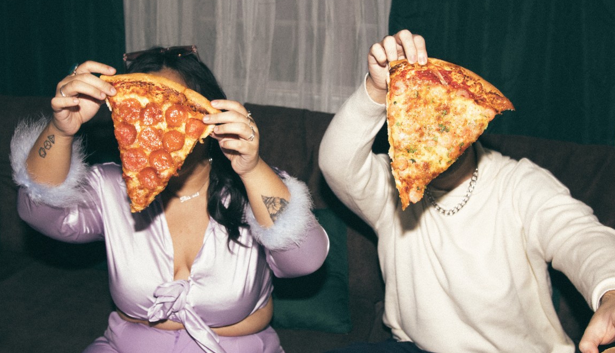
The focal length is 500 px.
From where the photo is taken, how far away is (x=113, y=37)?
3.88m

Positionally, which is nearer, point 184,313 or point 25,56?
point 184,313

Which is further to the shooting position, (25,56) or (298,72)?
(25,56)

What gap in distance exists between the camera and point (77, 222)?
188cm

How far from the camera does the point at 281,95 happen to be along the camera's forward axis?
3.66m

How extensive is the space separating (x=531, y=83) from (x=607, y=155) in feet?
2.86

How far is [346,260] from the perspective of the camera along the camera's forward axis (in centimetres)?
258

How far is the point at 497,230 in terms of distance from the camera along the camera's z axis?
69.5 inches

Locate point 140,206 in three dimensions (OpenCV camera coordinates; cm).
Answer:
(-55, 10, 164)

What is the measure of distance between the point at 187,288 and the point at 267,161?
1032mm

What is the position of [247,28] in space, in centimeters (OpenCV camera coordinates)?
(-43, -106, 356)

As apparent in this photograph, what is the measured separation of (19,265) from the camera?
2.87 meters

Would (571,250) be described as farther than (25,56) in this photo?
No

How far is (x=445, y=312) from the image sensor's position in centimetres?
181

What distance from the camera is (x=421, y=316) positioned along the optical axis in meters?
1.84

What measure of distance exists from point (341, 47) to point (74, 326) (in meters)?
2.37

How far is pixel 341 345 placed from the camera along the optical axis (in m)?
2.30

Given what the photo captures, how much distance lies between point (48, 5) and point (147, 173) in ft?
10.4

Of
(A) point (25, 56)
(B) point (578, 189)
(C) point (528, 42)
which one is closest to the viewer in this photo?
(B) point (578, 189)

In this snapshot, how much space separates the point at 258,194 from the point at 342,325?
3.24 feet

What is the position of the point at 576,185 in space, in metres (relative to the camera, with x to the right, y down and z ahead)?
(1.24, 0.04, 2.28)

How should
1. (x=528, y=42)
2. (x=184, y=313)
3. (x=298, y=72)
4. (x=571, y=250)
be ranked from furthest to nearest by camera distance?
1. (x=298, y=72)
2. (x=528, y=42)
3. (x=184, y=313)
4. (x=571, y=250)

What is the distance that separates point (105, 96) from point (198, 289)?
2.44 ft
